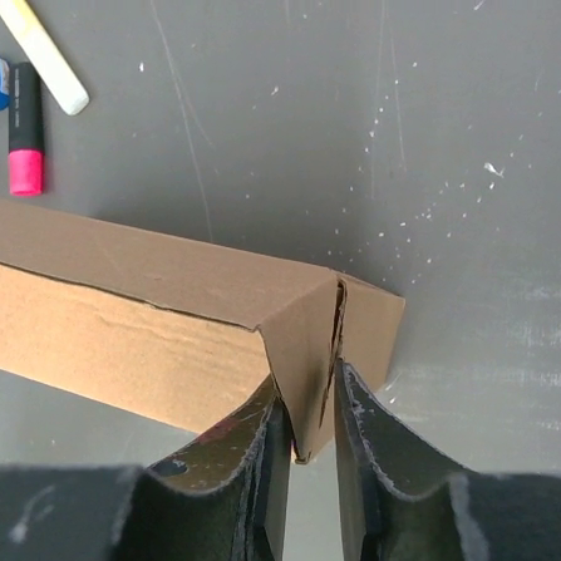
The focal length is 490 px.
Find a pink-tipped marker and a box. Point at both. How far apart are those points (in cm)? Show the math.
Pink-tipped marker: pixel (26, 134), depth ≈ 38.6 cm
Box: pixel (160, 326), depth ≈ 15.7 cm
Offset across the image ≈ 23.3 cm
Depth offset = 38.6 - 15.7 = 22.9 cm
Distance = √(offset across the image² + depth offset²) = √(23.3² + 22.9²) = 32.7 cm
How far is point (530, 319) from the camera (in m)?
0.309
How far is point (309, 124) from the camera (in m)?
0.343
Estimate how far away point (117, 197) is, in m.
0.383
